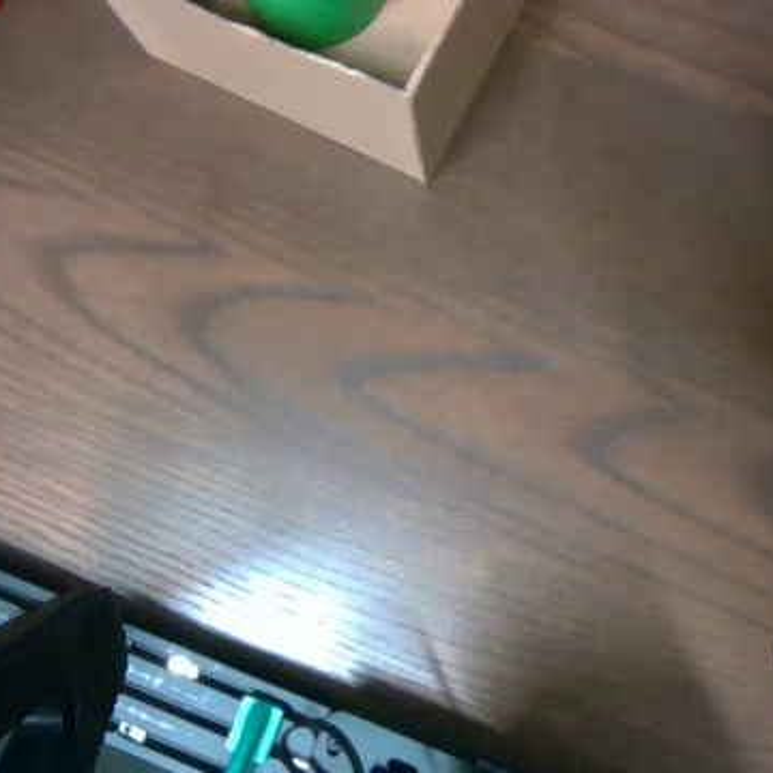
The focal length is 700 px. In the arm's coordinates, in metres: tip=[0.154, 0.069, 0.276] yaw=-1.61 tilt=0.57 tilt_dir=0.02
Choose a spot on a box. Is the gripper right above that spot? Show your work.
Box: at (376, 93)
Spot straight below the gripper: (469, 523)
Gap right in the picture ~ -0.042 m
Gap up in the picture ~ 0.196 m
Picture right, in the arm's axes = (cos(yaw), sin(yaw)) = (cos(-1.61), sin(-1.61)) = (-0.039, -0.999)
Picture up, in the arm's axes = (-sin(yaw), cos(yaw)) = (0.999, -0.039)
Move = gap right * picture right + gap up * picture up = -0.042 * (-0.039, -0.999) + 0.196 * (0.999, -0.039) = (0.197, 0.034) m
Target = tip + move = (0.154, 0.069) + (0.197, 0.034) = (0.351, 0.103) m
Length of the move = sqrt(0.197**2 + 0.034**2) = 0.200 m
Lined up (within 0.02 m)? 0.200 >= 0.02, so no
